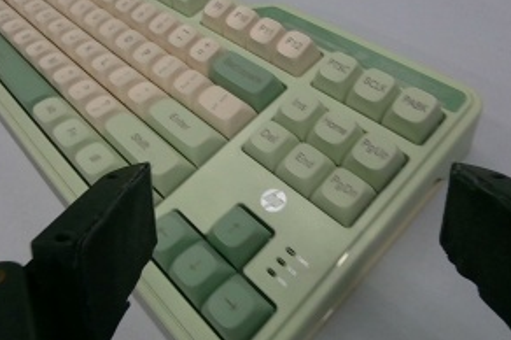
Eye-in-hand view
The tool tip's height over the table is 0.06 m.
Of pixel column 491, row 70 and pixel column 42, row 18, pixel column 42, row 18 is higher.
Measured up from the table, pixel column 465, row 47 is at 0.00 m.
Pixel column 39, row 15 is 0.03 m above the table.
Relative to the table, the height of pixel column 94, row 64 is 0.03 m.
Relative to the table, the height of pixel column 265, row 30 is 0.04 m.
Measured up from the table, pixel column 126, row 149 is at 0.03 m.
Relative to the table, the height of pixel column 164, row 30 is 0.03 m.
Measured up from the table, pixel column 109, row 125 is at 0.03 m.
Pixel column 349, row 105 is 0.03 m above the table.
